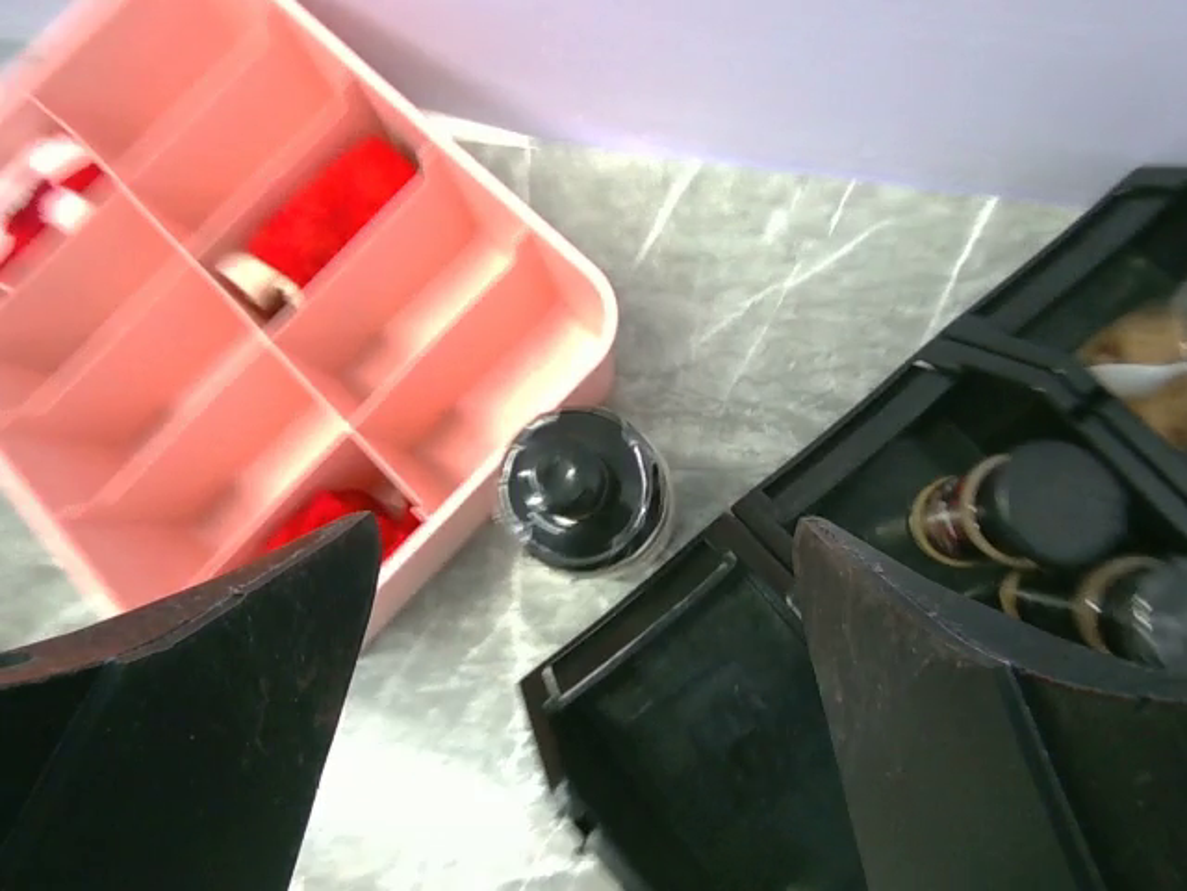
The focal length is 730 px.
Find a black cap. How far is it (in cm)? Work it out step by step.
Pixel: (1052, 505)
Edge pixels: (1005, 464), (1104, 556)
Span in pixels = sqrt((1104 - 1005)**2 + (556 - 464)**2) = 135 px
Physical span ~ 4.1 cm
Distance = focal length * physical span / span in pixels = 730 * 4.1 / 135 = 22.2 cm
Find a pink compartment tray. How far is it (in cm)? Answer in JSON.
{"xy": [151, 357], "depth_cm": 35.8}
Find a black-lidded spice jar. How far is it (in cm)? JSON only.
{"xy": [583, 481], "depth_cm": 21.9}
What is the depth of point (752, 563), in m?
0.29
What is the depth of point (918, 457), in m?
0.34
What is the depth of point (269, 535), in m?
0.32
